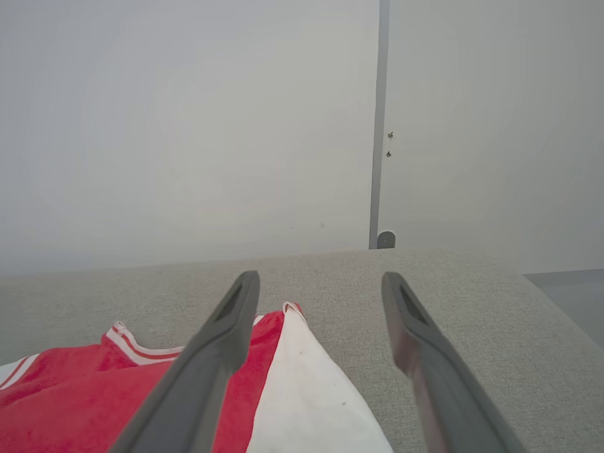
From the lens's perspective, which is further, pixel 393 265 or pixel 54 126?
pixel 54 126

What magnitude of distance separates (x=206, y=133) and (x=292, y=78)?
17.9cm

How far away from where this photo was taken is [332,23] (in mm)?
491

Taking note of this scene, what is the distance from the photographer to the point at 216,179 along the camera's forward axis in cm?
59.5

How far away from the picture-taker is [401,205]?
68.5 cm

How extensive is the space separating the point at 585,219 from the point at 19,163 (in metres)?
1.208

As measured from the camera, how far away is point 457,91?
1.892 ft

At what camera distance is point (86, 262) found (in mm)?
654

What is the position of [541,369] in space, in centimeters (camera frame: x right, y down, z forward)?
(21.9, 13.1, 27.0)

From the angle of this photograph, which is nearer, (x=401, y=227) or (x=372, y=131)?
(x=372, y=131)

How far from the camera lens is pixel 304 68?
0.519m

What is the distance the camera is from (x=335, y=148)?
58.2 centimetres

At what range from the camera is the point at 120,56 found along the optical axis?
0.495 meters

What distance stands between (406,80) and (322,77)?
0.535 feet

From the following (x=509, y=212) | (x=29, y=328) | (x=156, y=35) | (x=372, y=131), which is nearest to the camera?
(x=29, y=328)

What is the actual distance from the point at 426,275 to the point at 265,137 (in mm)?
360

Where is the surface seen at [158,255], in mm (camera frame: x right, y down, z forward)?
(-296, 61, 659)

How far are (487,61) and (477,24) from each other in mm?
68

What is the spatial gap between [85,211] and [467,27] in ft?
2.557

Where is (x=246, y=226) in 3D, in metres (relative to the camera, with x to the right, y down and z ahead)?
(-0.113, 0.000, 0.642)

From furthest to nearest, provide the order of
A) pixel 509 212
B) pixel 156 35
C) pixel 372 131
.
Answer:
pixel 509 212 → pixel 372 131 → pixel 156 35

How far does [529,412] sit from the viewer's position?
23.4 centimetres

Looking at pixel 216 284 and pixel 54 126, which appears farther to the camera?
pixel 54 126
